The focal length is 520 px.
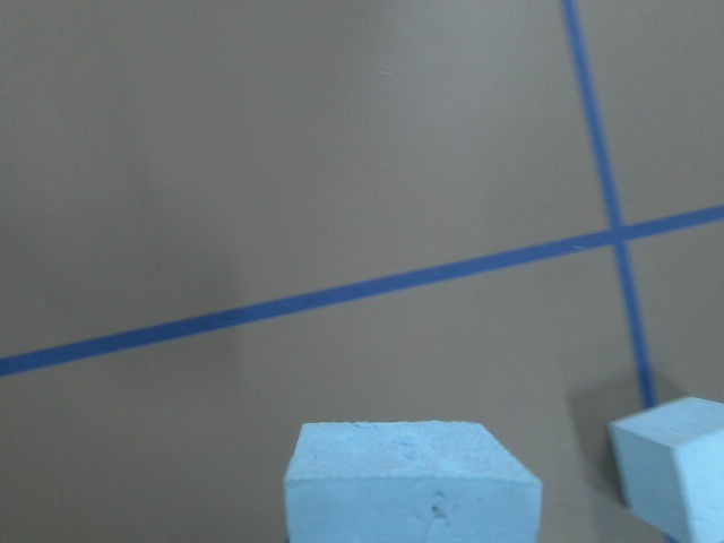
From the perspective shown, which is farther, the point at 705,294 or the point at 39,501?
the point at 705,294

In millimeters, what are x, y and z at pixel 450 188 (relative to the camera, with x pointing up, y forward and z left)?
(54, 330, -56)

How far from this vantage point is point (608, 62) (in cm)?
34.7

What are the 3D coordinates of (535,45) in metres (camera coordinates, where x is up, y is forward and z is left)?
(0.148, 0.340, -0.113)

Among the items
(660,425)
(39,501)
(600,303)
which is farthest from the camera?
(600,303)

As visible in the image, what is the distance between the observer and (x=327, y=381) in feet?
1.03

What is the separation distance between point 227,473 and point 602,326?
0.25 m

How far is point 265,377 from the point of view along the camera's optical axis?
310mm

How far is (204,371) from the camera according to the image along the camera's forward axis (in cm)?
30.5

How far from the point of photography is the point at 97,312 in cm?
29.9

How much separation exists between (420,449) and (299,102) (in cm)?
25.7

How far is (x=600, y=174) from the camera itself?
344 mm

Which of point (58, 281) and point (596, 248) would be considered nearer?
point (58, 281)

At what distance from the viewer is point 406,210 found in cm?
32.5

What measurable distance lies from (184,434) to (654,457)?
27.0 centimetres

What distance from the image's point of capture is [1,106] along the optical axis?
0.29 meters

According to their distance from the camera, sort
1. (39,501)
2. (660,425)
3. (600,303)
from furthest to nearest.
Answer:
(600,303), (660,425), (39,501)

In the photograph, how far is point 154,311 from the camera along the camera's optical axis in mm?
303

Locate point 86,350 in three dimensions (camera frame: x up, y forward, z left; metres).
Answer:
(-0.043, 0.296, 0.156)

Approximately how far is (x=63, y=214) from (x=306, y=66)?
16.5cm

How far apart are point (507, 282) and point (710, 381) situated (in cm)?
15.8

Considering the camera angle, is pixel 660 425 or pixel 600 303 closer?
pixel 660 425

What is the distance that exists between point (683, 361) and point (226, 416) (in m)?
0.30
